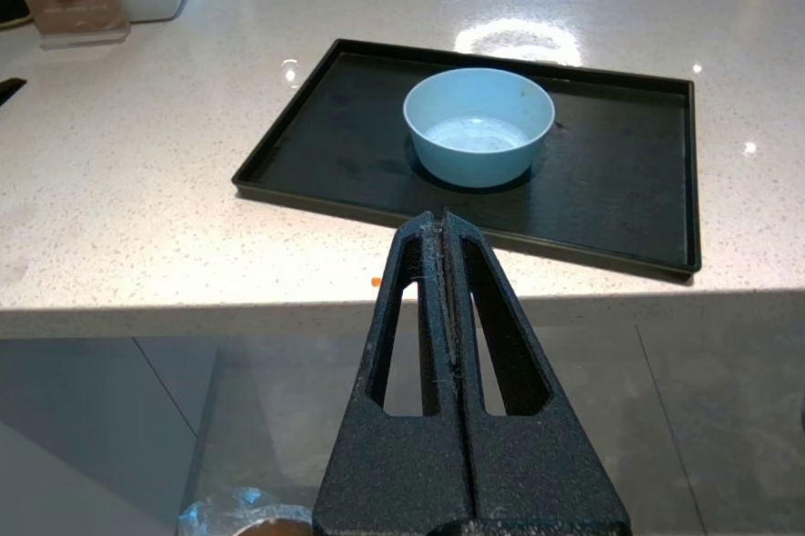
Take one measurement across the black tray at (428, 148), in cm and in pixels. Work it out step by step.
True size ≈ 36.1 cm
Edges: (269, 129), (695, 180)
Size in pixels = sqrt((695 - 269)^2 + (180 - 129)^2) = 429 px
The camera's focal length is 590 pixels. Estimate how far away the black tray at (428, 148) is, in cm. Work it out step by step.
Depth = focal length * true size / size in pixels = 590 * 36.1 / 429 = 49.6 cm
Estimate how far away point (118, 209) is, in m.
0.482
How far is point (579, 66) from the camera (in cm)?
60.5
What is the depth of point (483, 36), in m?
0.648
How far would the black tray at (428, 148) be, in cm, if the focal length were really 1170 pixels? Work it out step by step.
Depth = focal length * true size / size in pixels = 1170 * 36.1 / 429 = 98.5 cm
